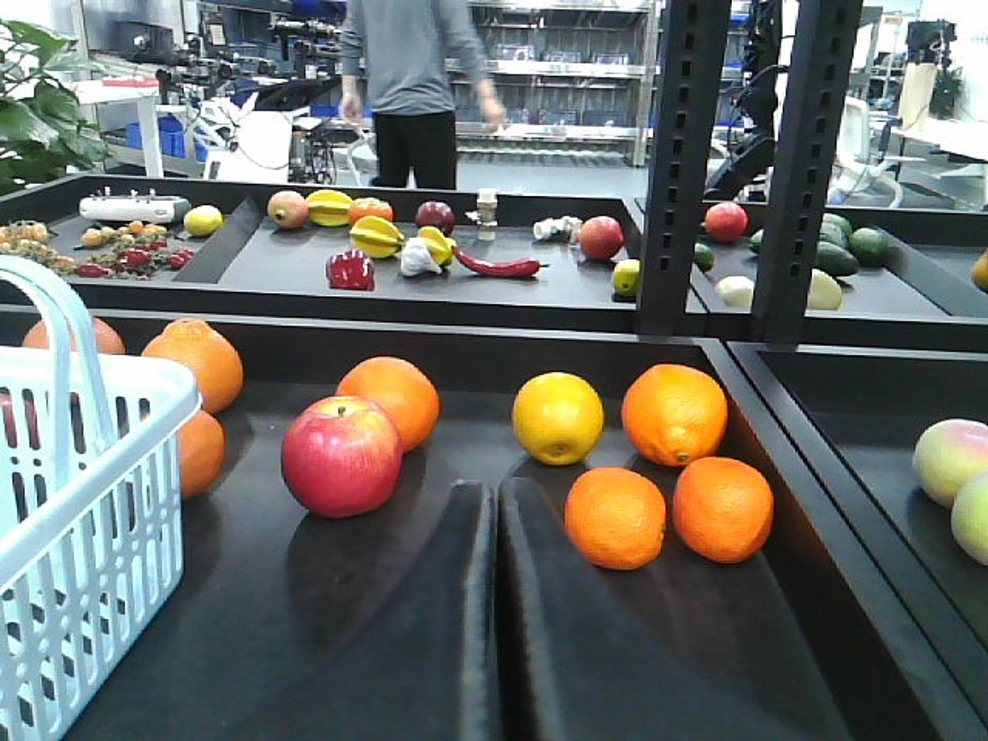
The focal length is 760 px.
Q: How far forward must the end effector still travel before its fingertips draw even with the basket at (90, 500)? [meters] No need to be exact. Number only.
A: 0.22
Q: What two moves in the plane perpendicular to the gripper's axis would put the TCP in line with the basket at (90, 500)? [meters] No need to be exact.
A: left 0.19, down 0.13
